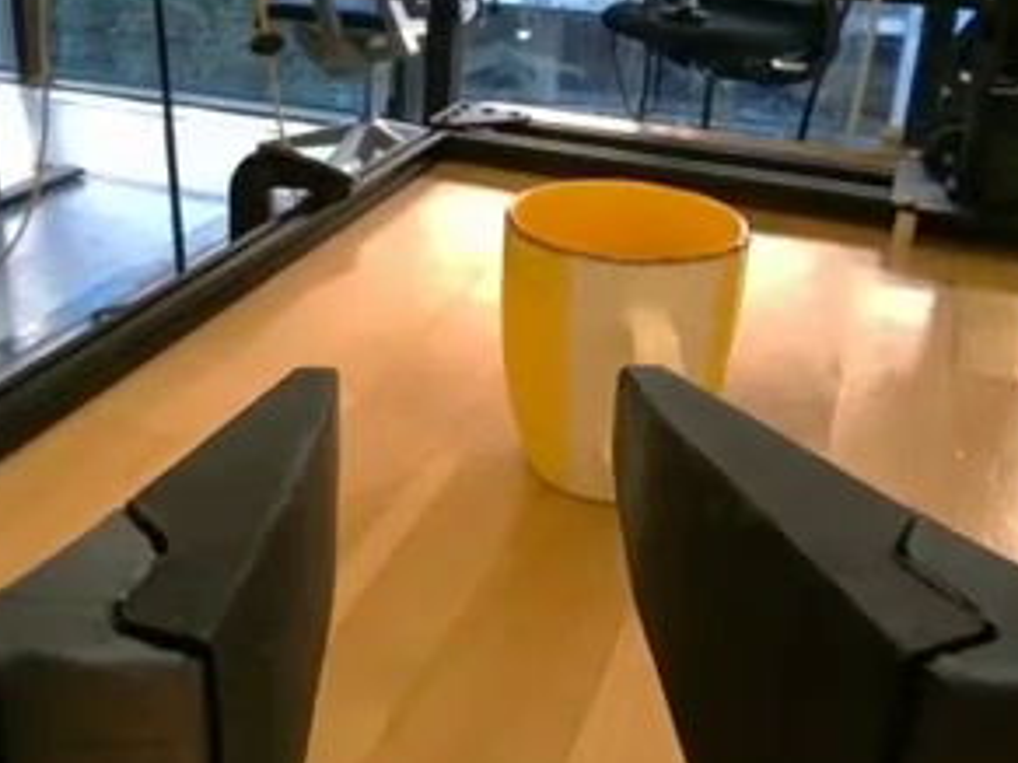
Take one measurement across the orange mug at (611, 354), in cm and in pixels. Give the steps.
Physical span ≈ 12.5 cm
Edge pixels: (593, 502), (633, 182)
Span in pixels = √((633 - 593)² + (502 - 182)²) = 322 px
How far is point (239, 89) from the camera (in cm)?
359.1
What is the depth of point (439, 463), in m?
0.45
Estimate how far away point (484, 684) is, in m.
0.33
